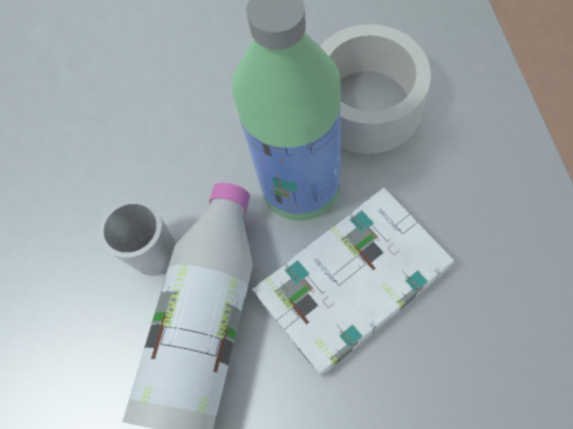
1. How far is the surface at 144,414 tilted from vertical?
~73°.
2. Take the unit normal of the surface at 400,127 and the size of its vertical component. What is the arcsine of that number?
~0°.
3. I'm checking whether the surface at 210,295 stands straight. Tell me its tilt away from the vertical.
~65°.
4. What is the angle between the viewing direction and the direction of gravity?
~24°.
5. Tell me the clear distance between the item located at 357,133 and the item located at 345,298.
~4.3 centimetres.
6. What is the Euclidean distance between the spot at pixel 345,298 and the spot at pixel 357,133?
~13.8 centimetres.
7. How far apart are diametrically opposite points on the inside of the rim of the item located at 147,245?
~3.8 centimetres.
